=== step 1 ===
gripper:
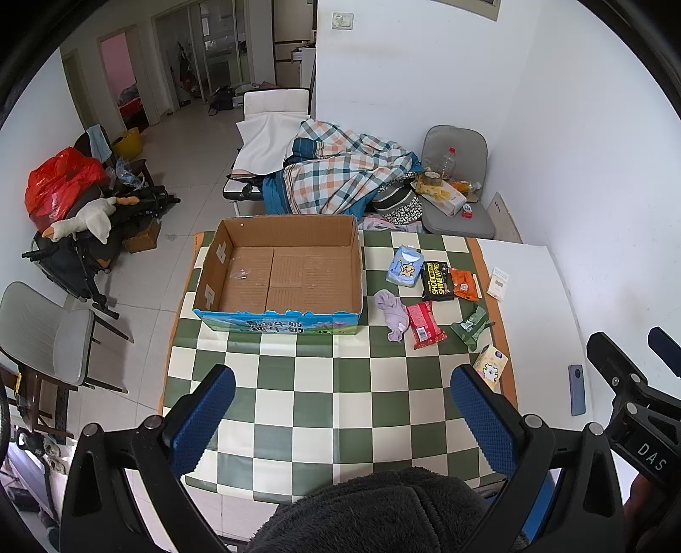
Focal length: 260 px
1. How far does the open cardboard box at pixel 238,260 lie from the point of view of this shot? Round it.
About 65 cm from the camera.
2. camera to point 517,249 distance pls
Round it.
Looks like 75 cm.
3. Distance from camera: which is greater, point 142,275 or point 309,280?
The farther one is point 142,275.
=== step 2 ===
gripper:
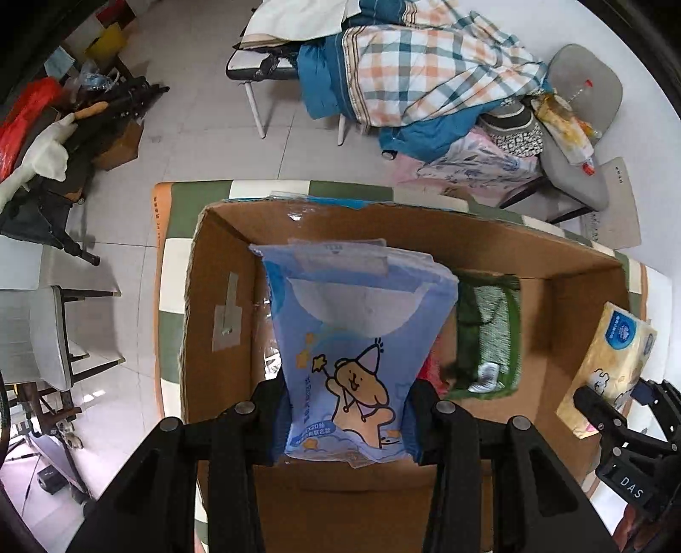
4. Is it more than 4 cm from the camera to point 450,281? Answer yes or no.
Yes
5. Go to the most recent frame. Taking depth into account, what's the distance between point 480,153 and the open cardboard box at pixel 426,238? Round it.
Straight line: 75 cm.
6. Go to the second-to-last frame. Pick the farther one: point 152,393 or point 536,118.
Point 152,393, it's more distant.
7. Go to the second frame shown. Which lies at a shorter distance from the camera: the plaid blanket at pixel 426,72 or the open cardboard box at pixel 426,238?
I'd say the open cardboard box.
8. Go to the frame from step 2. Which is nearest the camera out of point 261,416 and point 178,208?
Point 261,416 is closer to the camera.
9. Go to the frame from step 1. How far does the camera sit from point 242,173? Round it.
Close to 124 cm.
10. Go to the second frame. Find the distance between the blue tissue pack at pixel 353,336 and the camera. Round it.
Depth: 9 cm.
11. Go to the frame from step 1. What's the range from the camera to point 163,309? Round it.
135 cm, roughly.
